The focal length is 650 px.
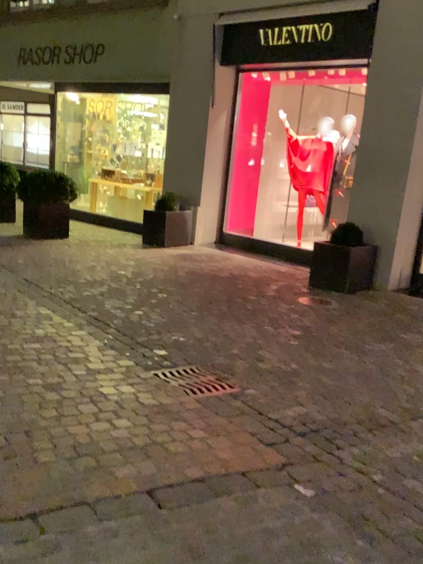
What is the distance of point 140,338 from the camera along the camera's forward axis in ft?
15.8

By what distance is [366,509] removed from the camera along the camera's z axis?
2.65m

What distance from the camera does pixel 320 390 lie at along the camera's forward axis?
4070mm

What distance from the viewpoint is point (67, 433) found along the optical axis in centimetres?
302

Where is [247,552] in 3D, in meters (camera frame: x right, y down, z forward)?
(0.13, 0.94, 2.23)

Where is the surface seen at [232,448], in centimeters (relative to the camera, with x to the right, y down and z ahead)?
(10, 80, 310)

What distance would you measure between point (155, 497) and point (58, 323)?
263 centimetres

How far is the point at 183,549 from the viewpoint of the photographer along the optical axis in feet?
7.23

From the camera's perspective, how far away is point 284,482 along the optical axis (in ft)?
9.19

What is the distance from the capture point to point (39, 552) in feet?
6.86

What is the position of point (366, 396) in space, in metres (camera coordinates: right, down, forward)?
(0.96, 0.71, 4.03)

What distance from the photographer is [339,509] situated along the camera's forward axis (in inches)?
103

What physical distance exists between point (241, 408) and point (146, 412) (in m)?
0.56

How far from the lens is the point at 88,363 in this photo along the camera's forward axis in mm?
4124
